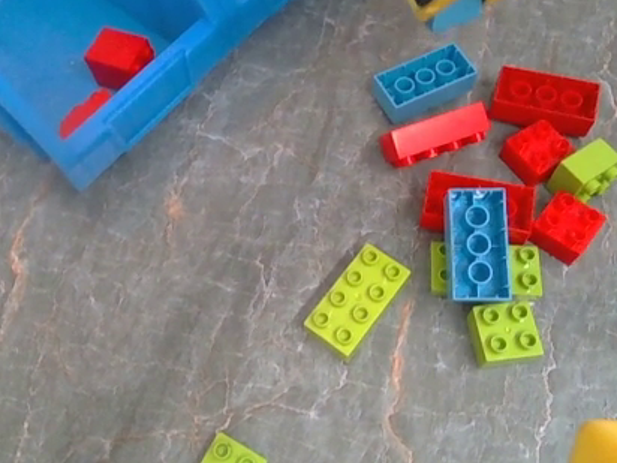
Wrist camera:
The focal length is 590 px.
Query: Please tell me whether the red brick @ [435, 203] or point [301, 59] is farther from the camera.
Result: point [301, 59]
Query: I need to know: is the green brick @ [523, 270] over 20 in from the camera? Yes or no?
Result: no
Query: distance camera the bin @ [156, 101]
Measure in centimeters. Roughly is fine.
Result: roughly 39 cm
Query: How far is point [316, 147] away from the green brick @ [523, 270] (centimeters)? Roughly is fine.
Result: roughly 16 cm
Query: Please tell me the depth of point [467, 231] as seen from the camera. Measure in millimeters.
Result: roughly 348 mm
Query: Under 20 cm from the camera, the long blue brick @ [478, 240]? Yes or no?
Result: no
